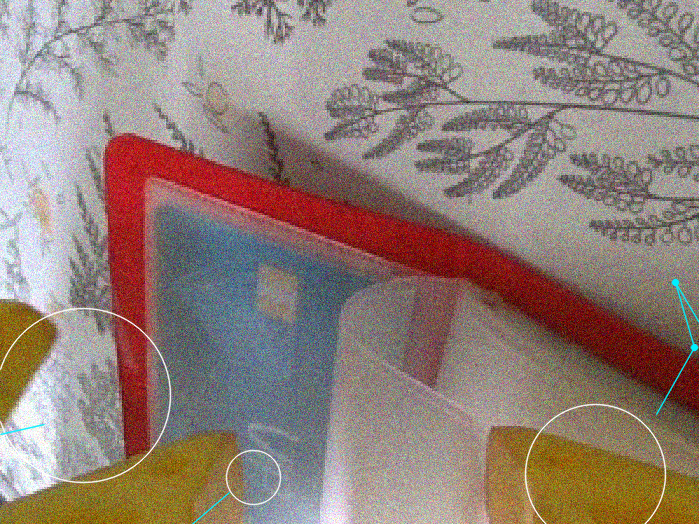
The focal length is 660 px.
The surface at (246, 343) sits 0.14m from the camera.
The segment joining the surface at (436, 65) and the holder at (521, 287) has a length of 0.04m.
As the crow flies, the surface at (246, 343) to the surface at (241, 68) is 0.06m.
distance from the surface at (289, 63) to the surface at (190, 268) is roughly 0.05m
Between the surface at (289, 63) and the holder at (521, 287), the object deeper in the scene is the surface at (289, 63).
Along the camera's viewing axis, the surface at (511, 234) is 0.10m out.
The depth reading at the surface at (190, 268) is 0.13m.
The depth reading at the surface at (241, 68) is 0.14m.
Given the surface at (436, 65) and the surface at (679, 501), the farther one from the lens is the surface at (436, 65).
